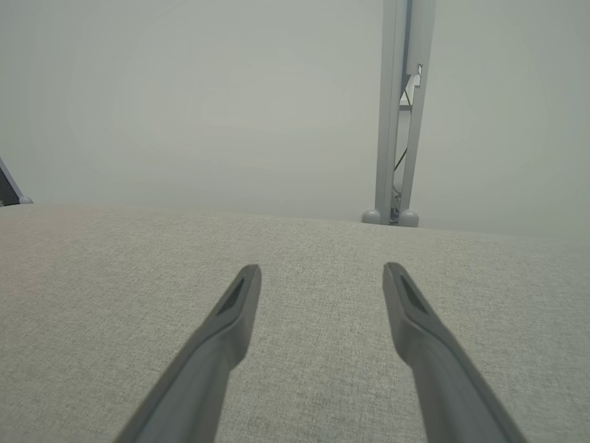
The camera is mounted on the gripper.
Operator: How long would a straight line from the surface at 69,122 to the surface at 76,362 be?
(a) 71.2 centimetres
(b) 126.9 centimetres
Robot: (a)
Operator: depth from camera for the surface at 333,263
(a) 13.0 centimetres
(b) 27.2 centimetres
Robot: (b)
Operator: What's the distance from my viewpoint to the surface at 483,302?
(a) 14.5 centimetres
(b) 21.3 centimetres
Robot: (b)
